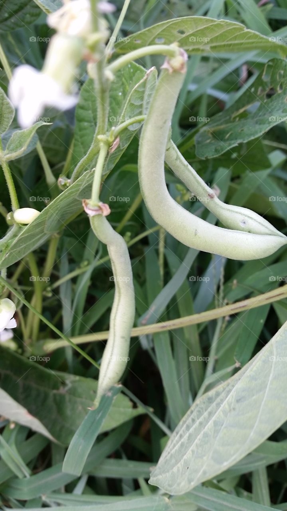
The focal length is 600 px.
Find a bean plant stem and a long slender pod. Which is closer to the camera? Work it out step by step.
Bean plant stem: pixel (142, 54), depth ≈ 20.8 cm
Long slender pod: pixel (161, 194), depth ≈ 24.8 cm
Depths: 20.8 < 24.8
Answer: bean plant stem
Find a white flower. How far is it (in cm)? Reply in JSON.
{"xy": [36, 94], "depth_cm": 18.7}
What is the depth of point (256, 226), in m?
0.286
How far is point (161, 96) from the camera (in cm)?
22.5
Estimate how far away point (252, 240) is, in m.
0.273
